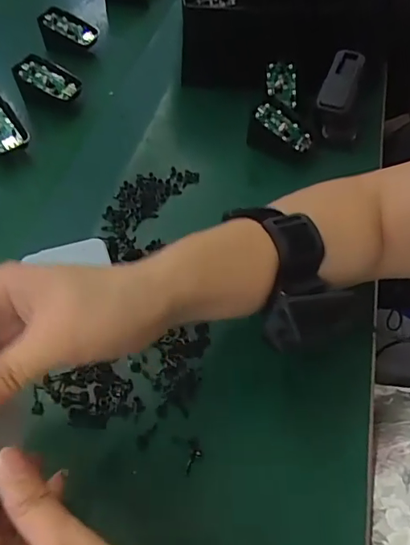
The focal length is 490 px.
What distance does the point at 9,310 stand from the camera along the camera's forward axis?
0.238 m

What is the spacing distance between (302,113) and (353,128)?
0.183 ft

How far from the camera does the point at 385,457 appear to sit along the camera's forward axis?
34.2 cm

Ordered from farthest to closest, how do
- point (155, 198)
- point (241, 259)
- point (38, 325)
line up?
point (155, 198), point (241, 259), point (38, 325)

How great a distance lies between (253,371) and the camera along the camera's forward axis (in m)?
0.358

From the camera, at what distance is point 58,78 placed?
0.533 meters

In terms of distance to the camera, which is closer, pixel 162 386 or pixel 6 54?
pixel 162 386

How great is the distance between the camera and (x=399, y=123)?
28.43 inches

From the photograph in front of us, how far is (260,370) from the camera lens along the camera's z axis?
0.358 meters

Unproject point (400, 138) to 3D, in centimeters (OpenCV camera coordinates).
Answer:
(28.1, -19.2, 73.4)

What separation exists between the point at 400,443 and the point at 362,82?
13.85 inches

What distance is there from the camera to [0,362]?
22.5cm

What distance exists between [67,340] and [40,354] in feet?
0.046

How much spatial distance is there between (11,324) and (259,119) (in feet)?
1.121

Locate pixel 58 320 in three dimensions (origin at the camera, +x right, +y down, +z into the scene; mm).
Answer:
(-69, 23, 227)

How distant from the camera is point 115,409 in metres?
0.329

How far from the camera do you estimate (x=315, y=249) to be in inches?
12.44

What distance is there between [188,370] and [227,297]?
0.284 ft

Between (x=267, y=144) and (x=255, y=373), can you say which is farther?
(x=267, y=144)

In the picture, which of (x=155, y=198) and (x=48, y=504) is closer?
(x=48, y=504)

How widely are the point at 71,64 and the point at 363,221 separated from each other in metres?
0.387

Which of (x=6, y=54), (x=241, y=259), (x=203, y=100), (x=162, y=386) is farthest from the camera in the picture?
(x=6, y=54)

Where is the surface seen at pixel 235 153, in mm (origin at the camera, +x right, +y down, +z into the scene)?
(32, -124, 527)
